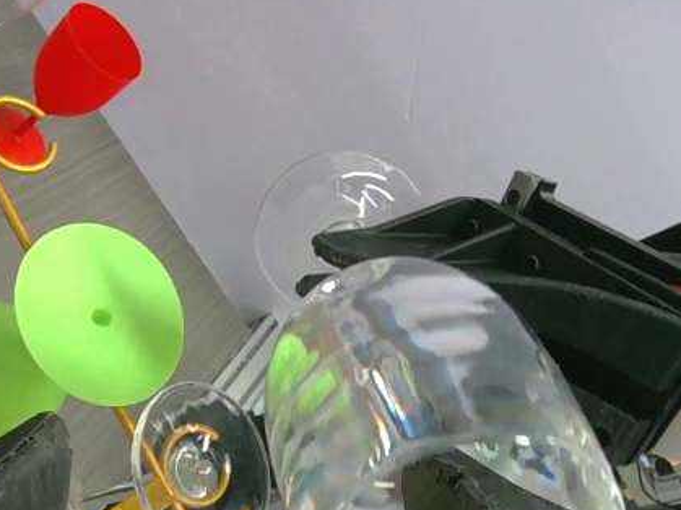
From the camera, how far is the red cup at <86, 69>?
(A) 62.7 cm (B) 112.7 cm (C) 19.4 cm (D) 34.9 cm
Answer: (A) 62.7 cm
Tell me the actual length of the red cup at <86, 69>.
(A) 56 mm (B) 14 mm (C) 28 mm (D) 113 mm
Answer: (D) 113 mm
